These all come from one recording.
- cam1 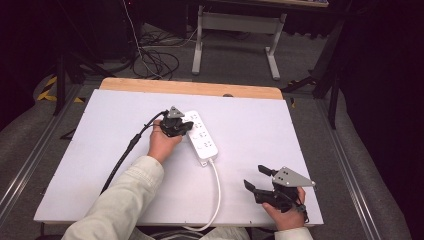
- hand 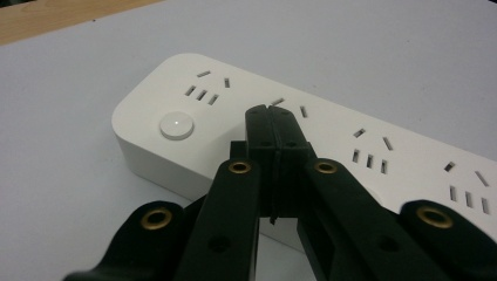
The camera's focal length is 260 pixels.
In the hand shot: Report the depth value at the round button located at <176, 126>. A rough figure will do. 11 centimeters
